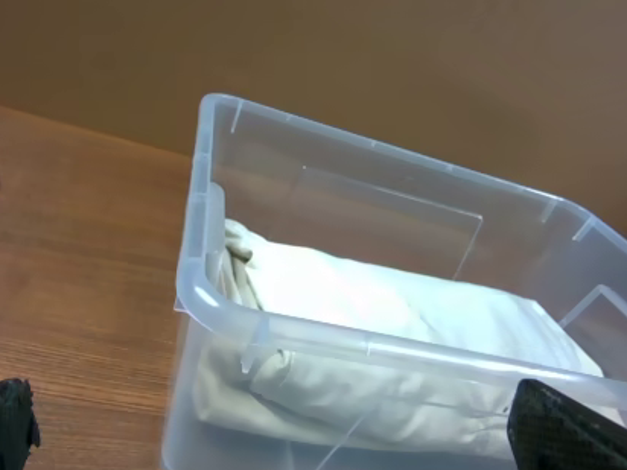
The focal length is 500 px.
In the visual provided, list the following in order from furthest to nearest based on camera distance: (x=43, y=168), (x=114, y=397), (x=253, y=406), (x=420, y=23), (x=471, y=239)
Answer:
(x=420, y=23) → (x=471, y=239) → (x=43, y=168) → (x=114, y=397) → (x=253, y=406)

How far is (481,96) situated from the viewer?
2.036 ft

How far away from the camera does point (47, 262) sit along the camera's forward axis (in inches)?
13.91

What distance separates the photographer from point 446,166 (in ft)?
1.512

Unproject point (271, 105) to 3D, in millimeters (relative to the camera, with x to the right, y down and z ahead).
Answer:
(-50, -154, 583)

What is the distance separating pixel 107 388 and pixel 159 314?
0.253 ft

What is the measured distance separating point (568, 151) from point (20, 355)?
679 millimetres

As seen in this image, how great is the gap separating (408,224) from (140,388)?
0.957 feet

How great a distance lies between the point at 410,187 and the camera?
46.3 cm

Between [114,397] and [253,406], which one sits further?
[114,397]

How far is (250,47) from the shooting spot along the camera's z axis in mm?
543

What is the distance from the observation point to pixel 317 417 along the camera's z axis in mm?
223

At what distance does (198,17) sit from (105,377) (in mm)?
392

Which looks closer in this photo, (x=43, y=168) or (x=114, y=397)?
(x=114, y=397)

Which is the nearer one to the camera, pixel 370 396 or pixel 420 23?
pixel 370 396

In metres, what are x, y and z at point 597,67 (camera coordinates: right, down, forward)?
(0.345, -0.205, 0.623)

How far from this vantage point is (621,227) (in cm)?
77.2

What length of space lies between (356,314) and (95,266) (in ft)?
0.660

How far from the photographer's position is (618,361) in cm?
41.9

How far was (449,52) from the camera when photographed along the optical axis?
22.96 inches

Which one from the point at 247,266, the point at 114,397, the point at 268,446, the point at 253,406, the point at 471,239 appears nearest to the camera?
the point at 253,406

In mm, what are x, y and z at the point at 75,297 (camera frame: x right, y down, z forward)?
(-167, 44, 335)

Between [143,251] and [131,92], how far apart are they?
0.234 metres
